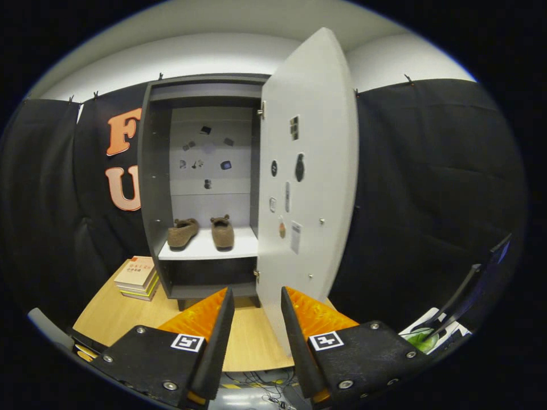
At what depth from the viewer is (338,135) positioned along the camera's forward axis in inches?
7.63

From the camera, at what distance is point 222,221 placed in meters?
0.651

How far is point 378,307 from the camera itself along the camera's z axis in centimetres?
88.3

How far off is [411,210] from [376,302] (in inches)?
26.97

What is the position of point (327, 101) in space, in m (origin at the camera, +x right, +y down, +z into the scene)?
(0.073, -0.153, 0.199)

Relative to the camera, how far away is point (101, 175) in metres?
0.692

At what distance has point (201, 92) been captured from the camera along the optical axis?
0.406 meters

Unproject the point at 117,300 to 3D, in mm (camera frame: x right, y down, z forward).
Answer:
(-666, 476, 482)

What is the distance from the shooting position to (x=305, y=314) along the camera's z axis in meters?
0.099

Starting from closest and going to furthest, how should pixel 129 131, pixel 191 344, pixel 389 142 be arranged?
pixel 191 344 → pixel 129 131 → pixel 389 142

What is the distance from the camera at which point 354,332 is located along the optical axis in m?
0.064

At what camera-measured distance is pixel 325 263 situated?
0.229 metres

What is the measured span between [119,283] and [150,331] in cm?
79.1

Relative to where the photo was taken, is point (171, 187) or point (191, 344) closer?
point (191, 344)

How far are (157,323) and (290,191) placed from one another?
700mm

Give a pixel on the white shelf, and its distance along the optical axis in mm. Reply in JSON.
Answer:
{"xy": [204, 249], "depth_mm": 562}

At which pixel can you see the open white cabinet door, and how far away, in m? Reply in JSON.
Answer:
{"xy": [327, 114], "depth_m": 0.206}

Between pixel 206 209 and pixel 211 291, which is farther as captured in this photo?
pixel 206 209

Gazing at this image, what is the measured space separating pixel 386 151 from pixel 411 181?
0.785 ft
